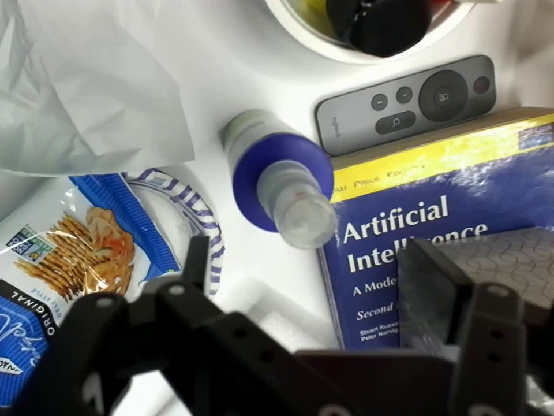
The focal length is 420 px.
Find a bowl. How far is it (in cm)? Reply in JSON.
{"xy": [328, 48], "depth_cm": 26.4}
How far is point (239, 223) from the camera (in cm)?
35.7
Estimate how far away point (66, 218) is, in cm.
27.4
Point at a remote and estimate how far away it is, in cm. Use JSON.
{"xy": [405, 105], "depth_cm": 32.8}
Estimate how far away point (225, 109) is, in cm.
32.7
